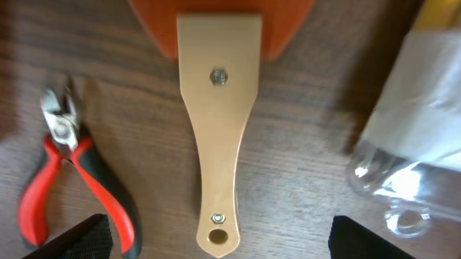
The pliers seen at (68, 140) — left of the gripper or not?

yes

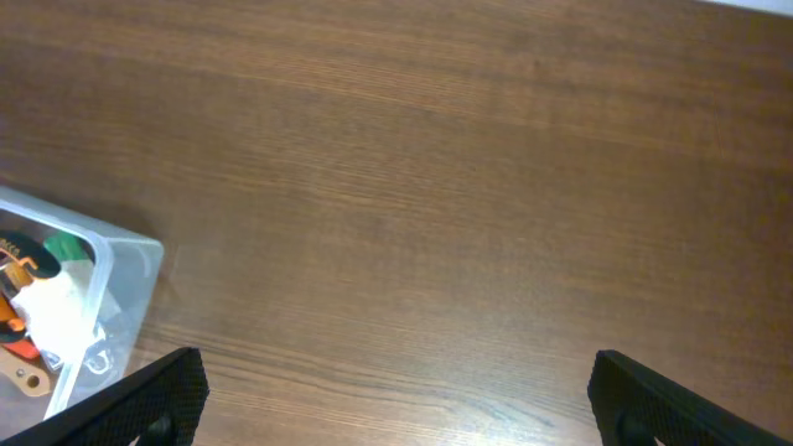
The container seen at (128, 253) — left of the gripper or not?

yes

